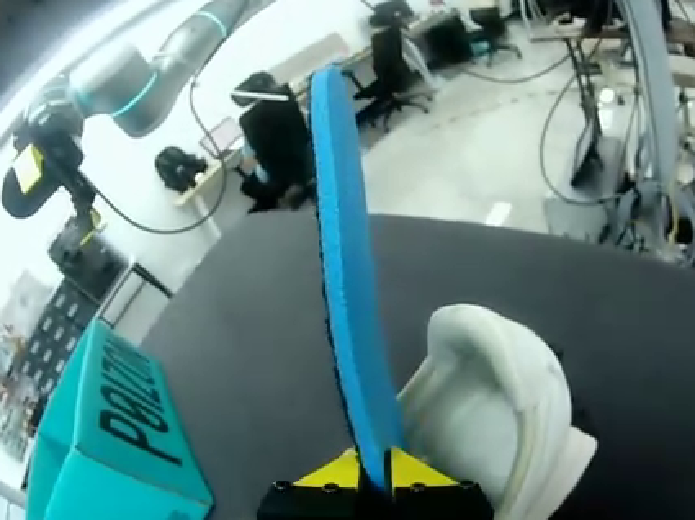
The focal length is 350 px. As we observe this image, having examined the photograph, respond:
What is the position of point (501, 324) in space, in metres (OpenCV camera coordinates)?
(0.058, 0.023, 0.119)

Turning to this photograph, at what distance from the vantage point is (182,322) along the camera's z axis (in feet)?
2.034

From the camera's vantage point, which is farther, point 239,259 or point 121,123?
point 239,259

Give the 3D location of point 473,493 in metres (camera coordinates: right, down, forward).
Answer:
(0.035, 0.065, 0.076)

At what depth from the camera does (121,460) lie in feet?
0.722

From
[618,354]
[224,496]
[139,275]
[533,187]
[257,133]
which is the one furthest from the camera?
[139,275]

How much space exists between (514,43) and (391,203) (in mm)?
3345

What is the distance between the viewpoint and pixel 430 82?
341.6 centimetres

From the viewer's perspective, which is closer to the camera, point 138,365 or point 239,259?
point 138,365

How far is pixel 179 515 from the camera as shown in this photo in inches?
9.26

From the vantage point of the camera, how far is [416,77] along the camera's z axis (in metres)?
3.595

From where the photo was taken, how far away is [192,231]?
9.449 feet

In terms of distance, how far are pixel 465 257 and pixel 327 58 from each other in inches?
149.21

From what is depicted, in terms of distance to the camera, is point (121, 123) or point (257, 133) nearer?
point (121, 123)

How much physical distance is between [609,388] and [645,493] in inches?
2.86

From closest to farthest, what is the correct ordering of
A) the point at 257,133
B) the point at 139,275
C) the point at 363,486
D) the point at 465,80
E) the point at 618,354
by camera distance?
the point at 363,486 < the point at 618,354 < the point at 257,133 < the point at 139,275 < the point at 465,80

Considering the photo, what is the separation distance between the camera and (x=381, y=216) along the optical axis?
450 mm

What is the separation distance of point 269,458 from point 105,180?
2981 millimetres

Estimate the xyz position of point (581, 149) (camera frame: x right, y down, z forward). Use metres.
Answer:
(0.744, -0.403, 0.908)

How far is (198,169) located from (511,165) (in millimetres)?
2259

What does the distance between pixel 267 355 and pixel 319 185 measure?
12.48 inches

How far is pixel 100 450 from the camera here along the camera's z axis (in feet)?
0.681

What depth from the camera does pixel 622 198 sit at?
738 mm
